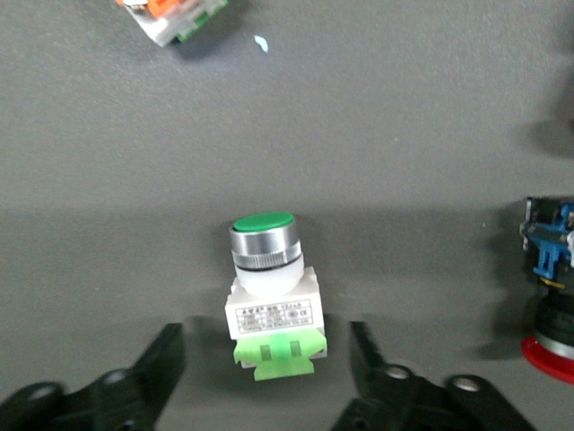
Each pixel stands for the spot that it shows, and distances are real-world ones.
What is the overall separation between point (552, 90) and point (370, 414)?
5.84 inches

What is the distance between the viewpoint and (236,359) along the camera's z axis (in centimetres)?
13.7

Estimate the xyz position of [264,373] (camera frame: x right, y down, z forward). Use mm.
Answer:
(-10, 61, 138)

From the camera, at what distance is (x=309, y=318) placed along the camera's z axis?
13.4cm

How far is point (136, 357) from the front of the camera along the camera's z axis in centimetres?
16.6

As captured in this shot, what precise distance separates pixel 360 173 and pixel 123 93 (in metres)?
0.10

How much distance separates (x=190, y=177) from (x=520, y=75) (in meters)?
0.14

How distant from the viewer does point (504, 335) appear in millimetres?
170

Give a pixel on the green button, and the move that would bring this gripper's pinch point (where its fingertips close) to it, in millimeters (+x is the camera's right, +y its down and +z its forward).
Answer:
(269, 296), offset (3, -33, -31)

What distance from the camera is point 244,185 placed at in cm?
14.9

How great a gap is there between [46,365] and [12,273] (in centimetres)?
4.8

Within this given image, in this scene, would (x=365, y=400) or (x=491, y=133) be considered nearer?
(x=365, y=400)

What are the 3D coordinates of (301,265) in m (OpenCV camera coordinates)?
(0.005, 0.019, 0.141)

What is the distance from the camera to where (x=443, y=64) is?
5.54 inches

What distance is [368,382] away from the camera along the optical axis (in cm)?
12.1

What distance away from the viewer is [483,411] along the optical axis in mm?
91

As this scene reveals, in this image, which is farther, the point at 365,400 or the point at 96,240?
the point at 96,240
